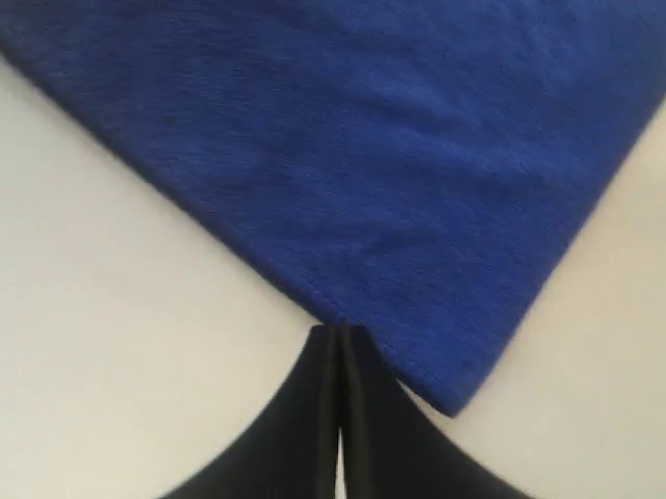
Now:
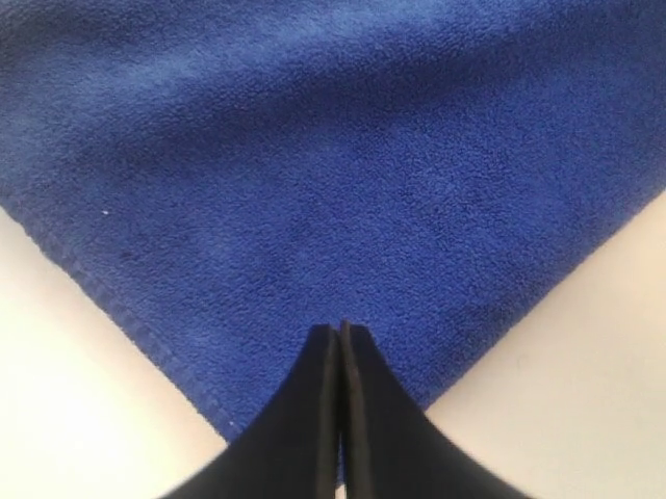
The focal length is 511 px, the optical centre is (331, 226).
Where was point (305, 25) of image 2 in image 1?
out of view
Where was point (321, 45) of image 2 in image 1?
out of view
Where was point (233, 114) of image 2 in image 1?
out of view
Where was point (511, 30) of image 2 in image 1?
out of view
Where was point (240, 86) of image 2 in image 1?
out of view
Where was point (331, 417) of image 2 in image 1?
on the gripper
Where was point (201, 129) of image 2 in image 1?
out of view
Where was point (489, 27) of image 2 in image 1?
out of view
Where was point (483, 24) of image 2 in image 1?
out of view
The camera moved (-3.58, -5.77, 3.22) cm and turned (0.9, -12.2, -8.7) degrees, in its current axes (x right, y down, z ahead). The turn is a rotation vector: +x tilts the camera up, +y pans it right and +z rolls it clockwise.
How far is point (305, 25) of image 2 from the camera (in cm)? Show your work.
Match in image 1: out of view, so can't triangulate
Depth by eye: about 17.1 cm
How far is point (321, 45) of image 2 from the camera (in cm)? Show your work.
Match in image 1: out of view, so can't triangulate
Depth by eye: about 16.9 cm
